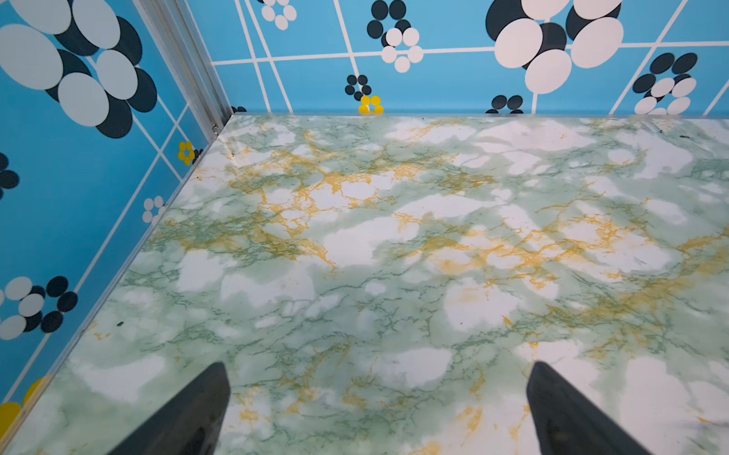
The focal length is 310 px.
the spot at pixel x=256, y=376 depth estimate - 23.0 cm.
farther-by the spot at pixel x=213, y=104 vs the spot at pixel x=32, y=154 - 18.1 cm.
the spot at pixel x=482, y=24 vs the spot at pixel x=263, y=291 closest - The spot at pixel x=263, y=291.
